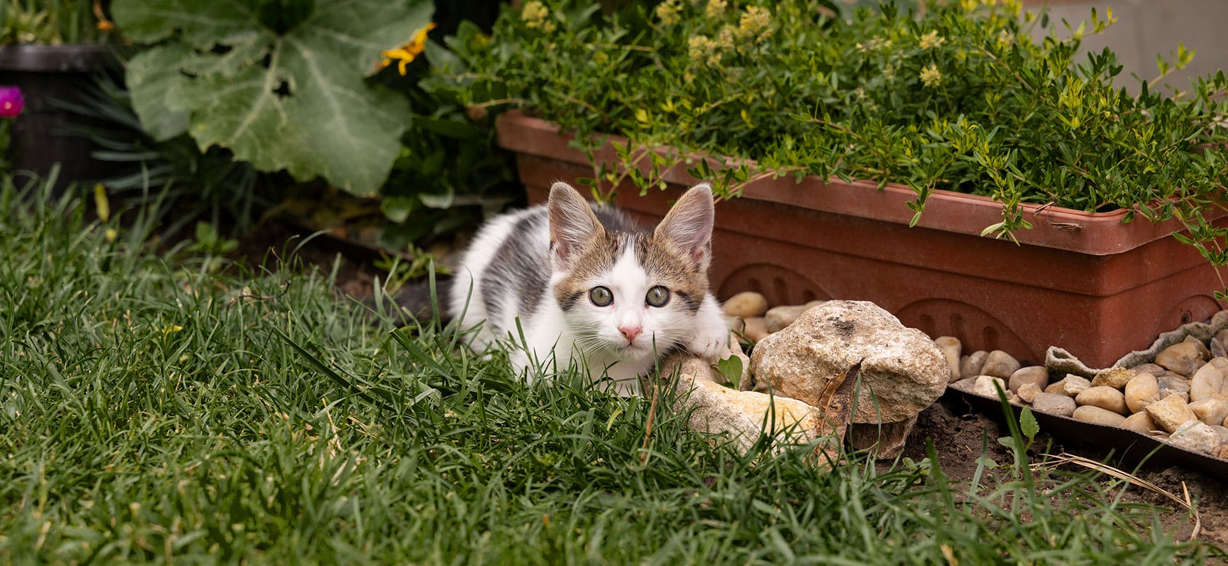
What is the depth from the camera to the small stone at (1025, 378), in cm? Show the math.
Edge pixels: (1007, 381), (1049, 376)
Actual size across the line of sight ≈ 11.8 cm
Size in pixels = √((1049 - 1007)² + (381 - 376)²) = 42 px
Focal length ≈ 970 px
Depth = focal length · actual size / size in pixels = 970 · 11.8 / 42 = 272.5 cm
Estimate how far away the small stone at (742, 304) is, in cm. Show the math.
Edge pixels: (721, 308), (767, 302)
Actual size across the line of sight ≈ 16.1 cm
Size in pixels = √((767 - 721)² + (308 - 302)²) = 46 px
Depth = focal length · actual size / size in pixels = 970 · 16.1 / 46 = 339.5 cm
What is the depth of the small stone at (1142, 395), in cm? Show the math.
Edge pixels: (1141, 372), (1141, 410)
Actual size across the line of sight ≈ 10.1 cm
Size in pixels = 410 - 372 = 38 px
Depth = focal length · actual size / size in pixels = 970 · 10.1 / 38 = 257.8 cm
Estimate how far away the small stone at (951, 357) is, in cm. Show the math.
Edge pixels: (943, 336), (959, 379)
Actual size across the line of sight ≈ 13.9 cm
Size in pixels = √((959 - 943)² + (379 - 336)²) = 46 px
Depth = focal length · actual size / size in pixels = 970 · 13.9 / 46 = 293.1 cm
